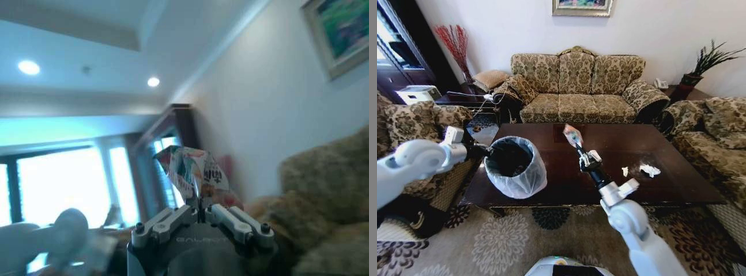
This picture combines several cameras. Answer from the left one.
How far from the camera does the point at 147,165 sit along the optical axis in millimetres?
3736

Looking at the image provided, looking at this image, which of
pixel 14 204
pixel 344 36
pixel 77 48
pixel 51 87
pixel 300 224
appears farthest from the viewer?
pixel 14 204

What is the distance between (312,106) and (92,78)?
2.65 m

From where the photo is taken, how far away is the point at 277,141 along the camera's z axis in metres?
2.19

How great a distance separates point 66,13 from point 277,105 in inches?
92.53

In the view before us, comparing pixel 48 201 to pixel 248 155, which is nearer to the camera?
pixel 248 155

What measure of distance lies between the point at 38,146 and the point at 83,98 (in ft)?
4.05

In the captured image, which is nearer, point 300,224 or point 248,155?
point 300,224

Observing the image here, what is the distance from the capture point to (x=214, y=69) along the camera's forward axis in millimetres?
2803

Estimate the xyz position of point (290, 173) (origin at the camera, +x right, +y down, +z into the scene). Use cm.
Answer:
(101.5, 24.2, 181.4)

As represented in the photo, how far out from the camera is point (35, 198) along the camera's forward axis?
9.990 feet

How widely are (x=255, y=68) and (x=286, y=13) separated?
525 millimetres

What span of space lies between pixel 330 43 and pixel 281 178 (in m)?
1.07

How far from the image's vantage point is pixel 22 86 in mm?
2206

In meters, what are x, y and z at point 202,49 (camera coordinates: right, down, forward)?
(0.237, -1.017, 2.760)

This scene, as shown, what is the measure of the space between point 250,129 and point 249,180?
0.51m

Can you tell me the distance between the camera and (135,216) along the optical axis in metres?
4.00

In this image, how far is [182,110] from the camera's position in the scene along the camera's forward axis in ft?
9.90

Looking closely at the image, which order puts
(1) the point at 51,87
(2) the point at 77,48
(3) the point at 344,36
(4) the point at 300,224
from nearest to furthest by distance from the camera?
(4) the point at 300,224, (3) the point at 344,36, (2) the point at 77,48, (1) the point at 51,87

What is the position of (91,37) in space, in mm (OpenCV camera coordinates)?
(-1012, -826, 1983)

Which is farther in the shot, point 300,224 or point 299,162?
point 299,162

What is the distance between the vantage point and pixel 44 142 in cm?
323.3

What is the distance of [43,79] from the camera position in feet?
7.33
